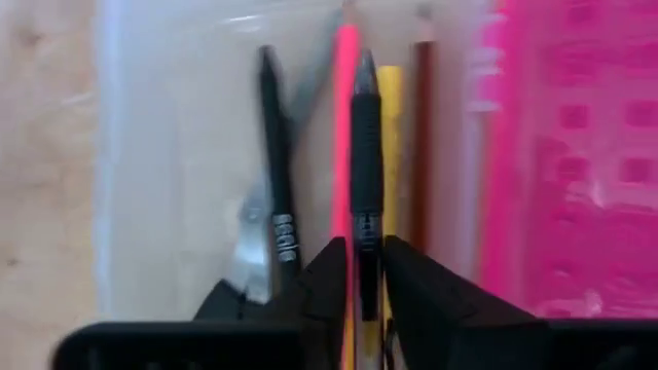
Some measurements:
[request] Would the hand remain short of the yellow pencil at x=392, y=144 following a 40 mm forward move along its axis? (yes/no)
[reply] No
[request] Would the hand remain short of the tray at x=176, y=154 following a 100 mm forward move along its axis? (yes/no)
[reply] No
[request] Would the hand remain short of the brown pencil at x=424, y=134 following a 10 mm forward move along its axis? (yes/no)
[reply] Yes
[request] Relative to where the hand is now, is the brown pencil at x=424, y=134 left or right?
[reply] Right
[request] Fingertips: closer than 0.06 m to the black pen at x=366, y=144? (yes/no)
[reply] Yes
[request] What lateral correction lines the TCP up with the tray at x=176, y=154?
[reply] 0.086 m left
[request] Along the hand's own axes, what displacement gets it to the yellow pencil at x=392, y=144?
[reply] 0.011 m right, 0.029 m up, 0.021 m forward
